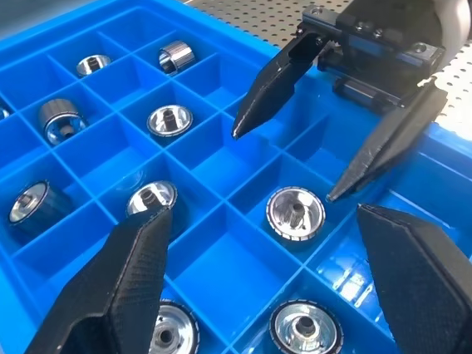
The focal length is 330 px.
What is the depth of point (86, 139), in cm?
23.1
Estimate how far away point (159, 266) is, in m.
0.090
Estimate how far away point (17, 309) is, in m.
0.139
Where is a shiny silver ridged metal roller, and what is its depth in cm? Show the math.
Position in the image: (61, 120)
Edges: (43, 129), (76, 109)
Span in the image = sqrt((76 - 43)^2 + (129 - 109)^2) = 39 px
True span ≈ 2.8 cm
Depth = focal length * true span / span in the image = 330 * 2.8 / 39 = 23.7 cm
